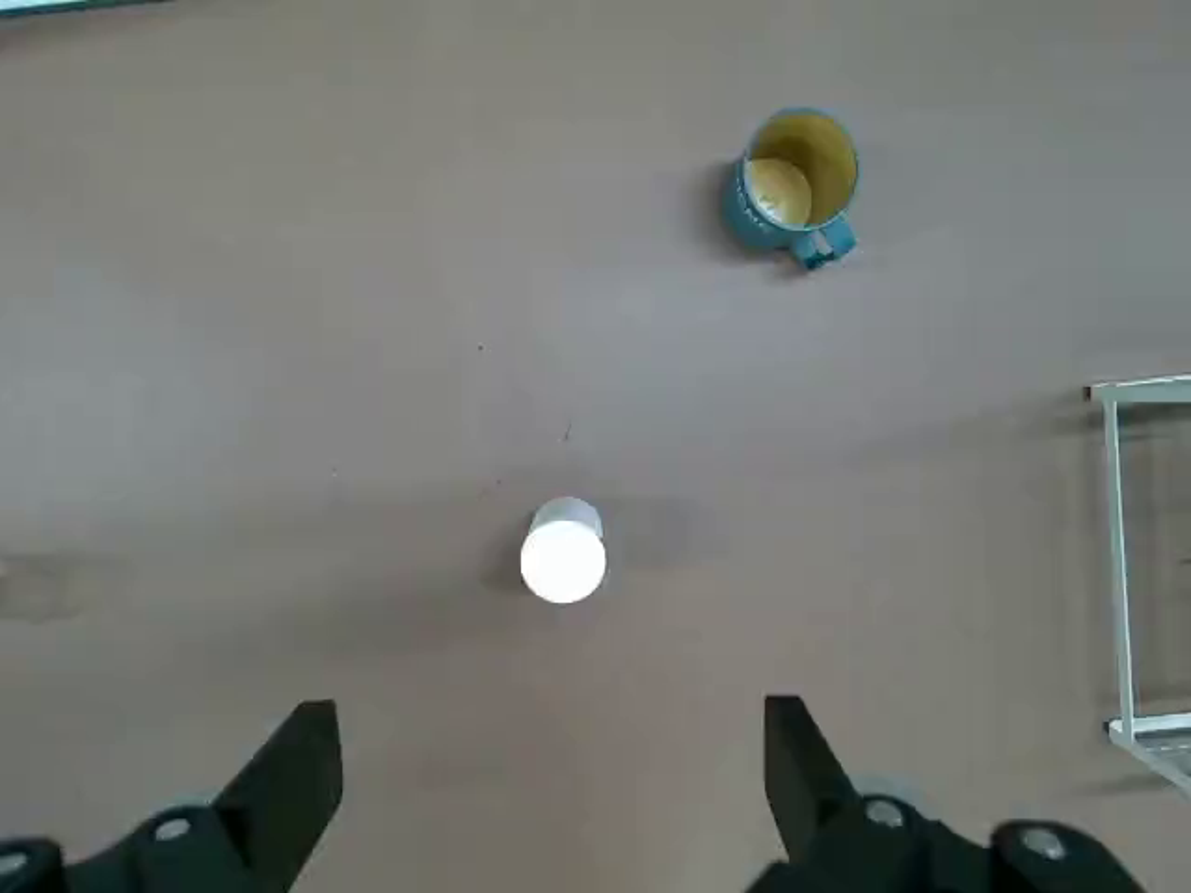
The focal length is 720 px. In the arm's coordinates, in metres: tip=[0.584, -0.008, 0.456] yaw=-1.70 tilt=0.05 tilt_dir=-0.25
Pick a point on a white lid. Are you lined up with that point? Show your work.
White lid: pixel (564, 562)
Where the gripper would land: (586, 482)
Offset right in the image ≈ -0.013 m
Offset up in the image ≈ -0.042 m
Image right, in the arm's axes = (cos(yaw), sin(yaw)) = (cos(-1.70), sin(-1.70)) = (-0.129, -0.992)
Image up, in the arm's axes = (-sin(yaw), cos(yaw)) = (0.992, -0.129)
Move = offset right × image right + offset up × image up = -0.013 × (-0.129, -0.992) + (-0.042) × (0.992, -0.129) = (-0.040, 0.018) m
Goal = tip + move = (0.584, -0.008) + (-0.040, 0.018) = (0.544, 0.010) m
Distance to move = √((-0.040)² + 0.018²) = 0.044 m
Lined up (within 0.02 m)? 0.044 ≥ 0.02, so no
